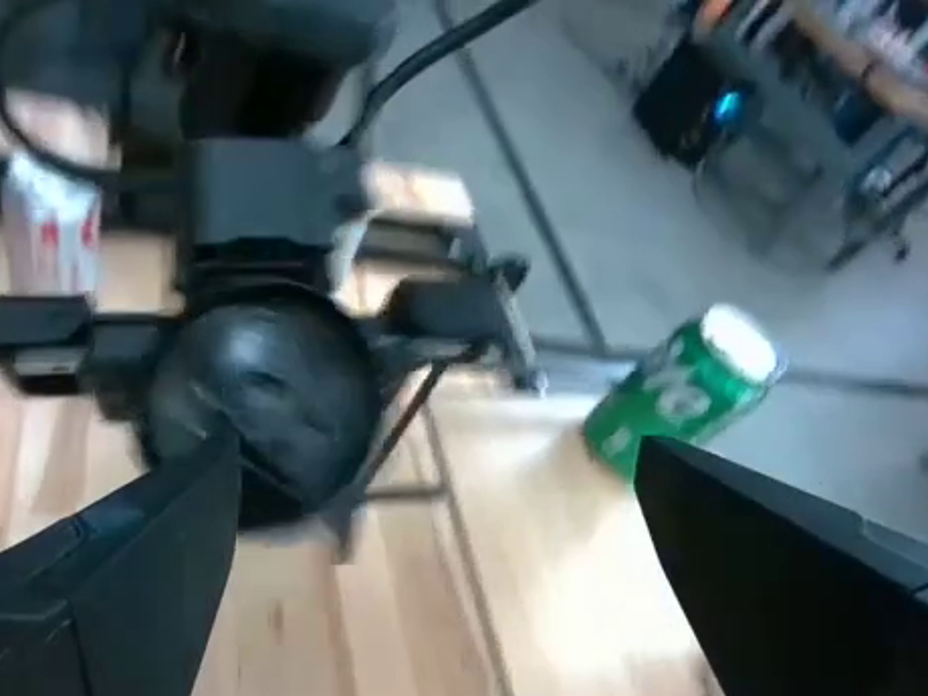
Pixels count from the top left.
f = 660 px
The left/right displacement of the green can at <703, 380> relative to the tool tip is seventeen centimetres to the right.
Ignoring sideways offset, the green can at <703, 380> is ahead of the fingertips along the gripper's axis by twenty-five centimetres.
